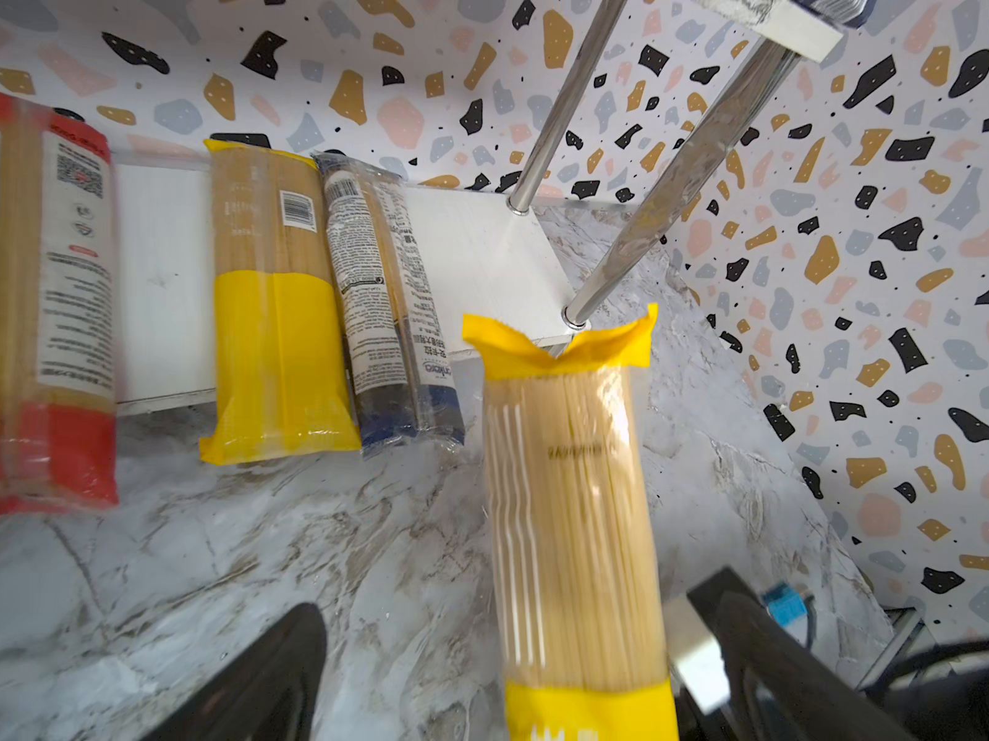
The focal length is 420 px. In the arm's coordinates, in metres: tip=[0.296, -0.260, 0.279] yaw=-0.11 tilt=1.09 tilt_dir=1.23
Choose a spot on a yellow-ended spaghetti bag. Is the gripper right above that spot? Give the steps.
Yellow-ended spaghetti bag: at (571, 528)
Spot straight below the gripper: (366, 668)
Gap right in the image ≈ 0.043 m
Gap up in the image ≈ 0.039 m
Image right, in the arm's axes = (cos(yaw), sin(yaw)) = (cos(-0.11), sin(-0.11)) = (0.994, -0.110)
Image up, in the arm's axes = (-sin(yaw), cos(yaw)) = (0.110, 0.994)
Move = gap right × image right + gap up × image up = 0.043 × (0.994, -0.110) + 0.039 × (0.110, 0.994) = (0.047, 0.034) m
Goal = tip + move = (0.296, -0.260) + (0.047, 0.034) = (0.343, -0.226) m
Distance to move = √(0.047² + 0.034²) = 0.058 m
Lined up (within 0.02 m)? 0.058 ≥ 0.02, so no
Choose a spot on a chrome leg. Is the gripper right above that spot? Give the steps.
Chrome leg: at (703, 152)
Spot straight below the gripper: (366, 668)
Gap right in the image ≈ 0.148 m
Gap up in the image ≈ 0.297 m
Image right, in the arm's axes = (cos(yaw), sin(yaw)) = (cos(-0.11), sin(-0.11)) = (0.994, -0.110)
Image up, in the arm's axes = (-sin(yaw), cos(yaw)) = (0.110, 0.994)
Move = gap right × image right + gap up × image up = 0.148 × (0.994, -0.110) + 0.297 × (0.110, 0.994) = (0.180, 0.279) m
Goal = tip + move = (0.296, -0.260) + (0.180, 0.279) = (0.476, 0.019) m
Distance to move = √(0.180² + 0.279²) = 0.332 m
Lined up (within 0.02 m)? 0.332 ≥ 0.02, so no
